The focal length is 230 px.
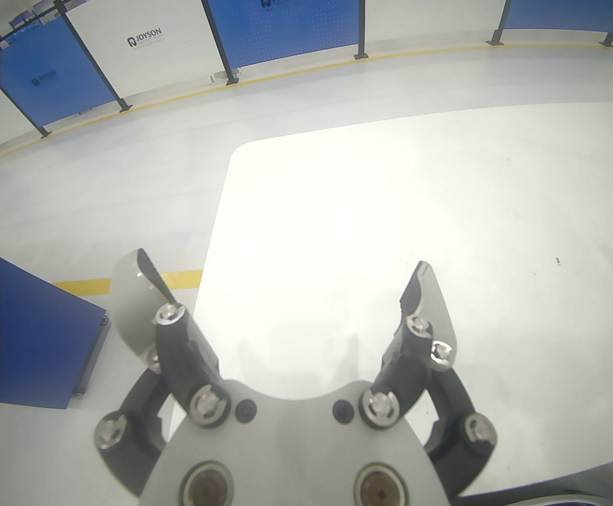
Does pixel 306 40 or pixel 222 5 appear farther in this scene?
pixel 306 40

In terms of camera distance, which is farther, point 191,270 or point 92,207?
point 92,207

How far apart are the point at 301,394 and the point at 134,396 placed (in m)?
0.200

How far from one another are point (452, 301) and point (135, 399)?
304 millimetres

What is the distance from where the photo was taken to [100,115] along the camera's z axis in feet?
9.708

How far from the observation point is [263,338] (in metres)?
0.275

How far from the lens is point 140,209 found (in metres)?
1.638

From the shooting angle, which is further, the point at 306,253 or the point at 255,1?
the point at 255,1

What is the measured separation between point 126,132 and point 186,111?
0.720 m

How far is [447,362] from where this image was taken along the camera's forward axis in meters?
0.078

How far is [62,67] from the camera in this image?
248.2cm

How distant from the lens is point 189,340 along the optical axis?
0.254ft

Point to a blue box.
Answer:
[44, 335]

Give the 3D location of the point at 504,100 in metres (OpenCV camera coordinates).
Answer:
(1.584, -1.166, 1.617)

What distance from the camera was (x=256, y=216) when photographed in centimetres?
39.4

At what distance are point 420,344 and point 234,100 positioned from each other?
9.655 ft

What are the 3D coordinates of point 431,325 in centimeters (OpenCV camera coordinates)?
(5.0, 2.7, 8.4)

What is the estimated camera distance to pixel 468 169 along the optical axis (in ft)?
1.245
